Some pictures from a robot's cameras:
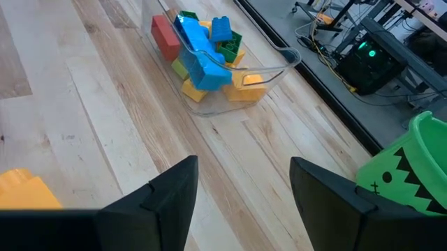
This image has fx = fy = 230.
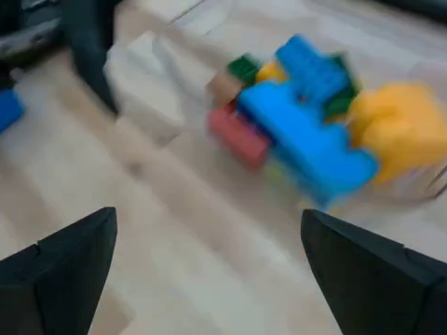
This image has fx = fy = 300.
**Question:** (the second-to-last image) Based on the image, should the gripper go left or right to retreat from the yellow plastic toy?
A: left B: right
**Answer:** B: right

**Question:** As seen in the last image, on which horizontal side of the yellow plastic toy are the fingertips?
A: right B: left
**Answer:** B: left

